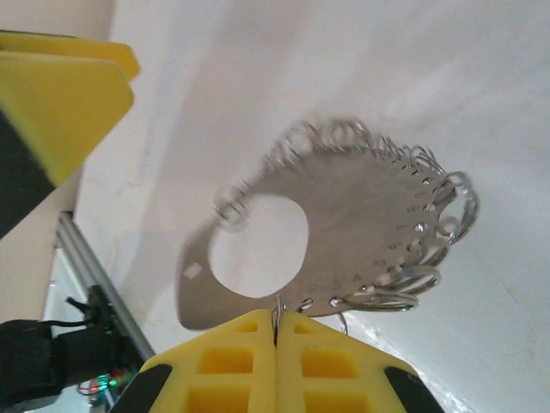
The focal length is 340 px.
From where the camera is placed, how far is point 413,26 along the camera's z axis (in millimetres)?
192

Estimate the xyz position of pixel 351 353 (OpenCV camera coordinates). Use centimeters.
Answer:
(1.6, 3.0, 6.9)

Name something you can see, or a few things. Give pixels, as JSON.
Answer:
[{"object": "keyring", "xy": [344, 227]}]

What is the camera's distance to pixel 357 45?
0.217 meters

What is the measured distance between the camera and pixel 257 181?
271 mm

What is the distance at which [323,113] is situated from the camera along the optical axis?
233 millimetres

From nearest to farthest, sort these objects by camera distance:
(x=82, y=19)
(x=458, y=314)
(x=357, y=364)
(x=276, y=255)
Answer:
(x=357, y=364), (x=458, y=314), (x=276, y=255), (x=82, y=19)

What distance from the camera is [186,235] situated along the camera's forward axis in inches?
13.46

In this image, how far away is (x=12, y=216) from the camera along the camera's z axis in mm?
96

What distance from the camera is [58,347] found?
0.383 meters

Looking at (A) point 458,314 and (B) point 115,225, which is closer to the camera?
(A) point 458,314

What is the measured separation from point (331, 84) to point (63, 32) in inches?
19.40

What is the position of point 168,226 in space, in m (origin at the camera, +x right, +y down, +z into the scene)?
(-0.113, 0.022, 0.365)

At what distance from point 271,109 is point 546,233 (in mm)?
191

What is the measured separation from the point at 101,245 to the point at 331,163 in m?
0.406

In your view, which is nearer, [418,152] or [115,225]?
[418,152]

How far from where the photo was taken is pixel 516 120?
0.158 metres

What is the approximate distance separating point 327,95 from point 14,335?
397 mm
